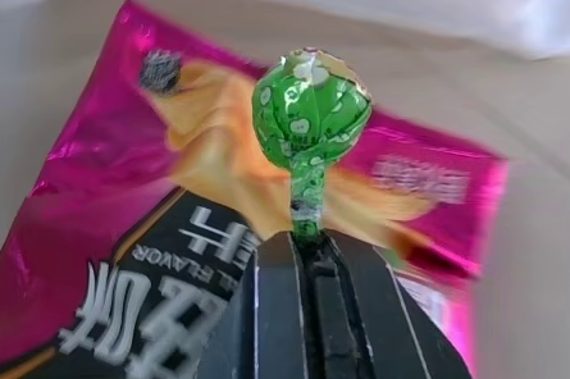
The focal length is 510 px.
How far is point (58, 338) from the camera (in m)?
0.11
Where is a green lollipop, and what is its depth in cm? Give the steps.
Pixel: (311, 112)
Edges: (253, 120), (341, 158)
Span in the image = √((341 − 253)² + (158 − 120)²) = 96 px
Physical span ≈ 1.8 cm
Distance = focal length × physical span / span in the image = 510 × 1.8 / 96 = 9.6 cm
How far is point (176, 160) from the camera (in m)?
0.13
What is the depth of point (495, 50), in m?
0.18
